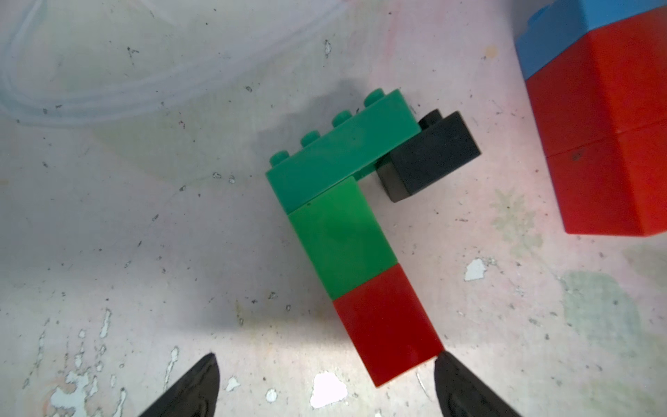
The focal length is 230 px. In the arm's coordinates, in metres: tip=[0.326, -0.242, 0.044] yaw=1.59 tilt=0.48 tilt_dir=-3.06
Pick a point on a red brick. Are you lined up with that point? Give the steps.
Red brick: at (388, 321)
Where the gripper would land: (328, 323)
Error right in the picture ≈ 0.024 m
Error up in the picture ≈ 0.015 m
Picture right, in the arm's axes = (cos(yaw), sin(yaw)) = (cos(1.59), sin(1.59)) = (-0.019, 1.000)
Picture up, in the arm's axes = (-sin(yaw), cos(yaw)) = (-1.000, -0.019)
Move = error right · picture right + error up · picture up = 0.024 · (-0.019, 1.000) + 0.015 · (-1.000, -0.019) = (-0.015, 0.024) m
Target = tip + move = (0.326, -0.242) + (-0.015, 0.024) = (0.311, -0.218) m
Length of the move = √((-0.015)² + 0.024²) = 0.028 m
Lined up (within 0.02 m)? 0.028 ≥ 0.02, so no
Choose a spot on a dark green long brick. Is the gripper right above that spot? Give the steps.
Dark green long brick: at (339, 152)
Where the gripper would land: (328, 323)
Error right in the picture ≈ 0.005 m
Error up in the picture ≈ 0.077 m
Picture right, in the arm's axes = (cos(yaw), sin(yaw)) = (cos(1.59), sin(1.59)) = (-0.019, 1.000)
Picture up, in the arm's axes = (-sin(yaw), cos(yaw)) = (-1.000, -0.019)
Move = error right · picture right + error up · picture up = 0.005 · (-0.019, 1.000) + 0.077 · (-1.000, -0.019) = (-0.077, 0.004) m
Target = tip + move = (0.326, -0.242) + (-0.077, 0.004) = (0.249, -0.238) m
Length of the move = √((-0.077)² + 0.004²) = 0.077 m
Lined up (within 0.02 m)? 0.077 ≥ 0.02, so no
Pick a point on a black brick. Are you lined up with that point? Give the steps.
Black brick: at (433, 155)
Where the gripper would land: (328, 323)
Error right in the picture ≈ 0.043 m
Error up in the picture ≈ 0.075 m
Picture right, in the arm's axes = (cos(yaw), sin(yaw)) = (cos(1.59), sin(1.59)) = (-0.019, 1.000)
Picture up, in the arm's axes = (-sin(yaw), cos(yaw)) = (-1.000, -0.019)
Move = error right · picture right + error up · picture up = 0.043 · (-0.019, 1.000) + 0.075 · (-1.000, -0.019) = (-0.076, 0.042) m
Target = tip + move = (0.326, -0.242) + (-0.076, 0.042) = (0.250, -0.200) m
Length of the move = √((-0.076)² + 0.042²) = 0.087 m
Lined up (within 0.02 m)? 0.087 ≥ 0.02, so no
